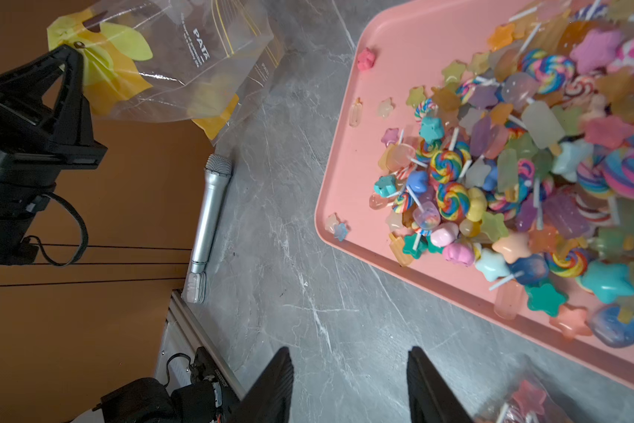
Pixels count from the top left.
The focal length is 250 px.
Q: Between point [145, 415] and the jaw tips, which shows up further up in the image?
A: The jaw tips.
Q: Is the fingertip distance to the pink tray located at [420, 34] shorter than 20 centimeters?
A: No.
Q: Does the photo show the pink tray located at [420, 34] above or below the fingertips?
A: Above.
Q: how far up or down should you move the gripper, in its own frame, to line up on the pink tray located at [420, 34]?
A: Up by 13.3 centimeters.
